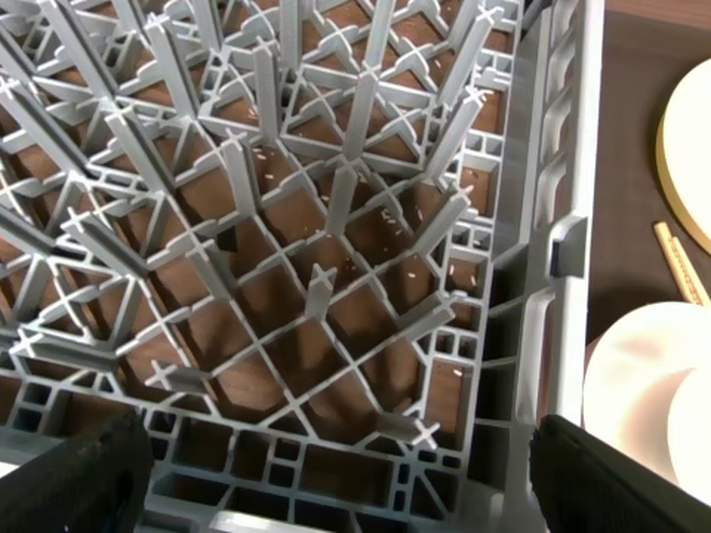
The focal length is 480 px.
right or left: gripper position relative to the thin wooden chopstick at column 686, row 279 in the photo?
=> left
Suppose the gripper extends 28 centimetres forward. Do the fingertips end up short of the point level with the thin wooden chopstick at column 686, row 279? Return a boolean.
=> false
